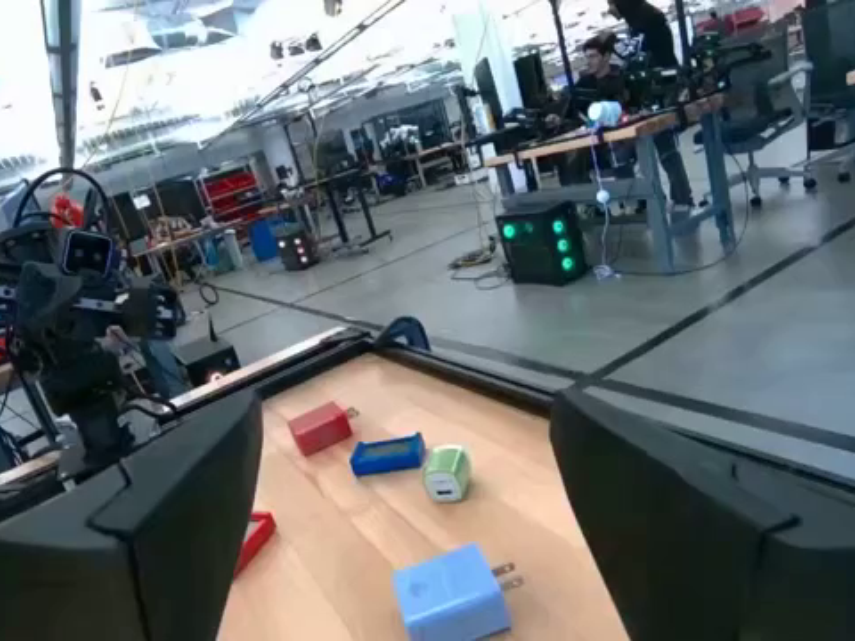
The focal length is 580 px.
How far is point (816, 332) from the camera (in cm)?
215.0
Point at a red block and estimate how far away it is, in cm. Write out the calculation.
Position in the image: (319, 428)
Opposite edges: (296, 439), (346, 416)
Apparent size = sqrt((346 - 296)**2 + (439 - 416)**2) = 55 px
Real size ~ 5.5 cm
Distance = focal length * real size / apparent size = 580 * 5.5 / 55 = 58.0 cm
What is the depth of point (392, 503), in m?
0.46
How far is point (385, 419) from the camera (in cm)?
60.8
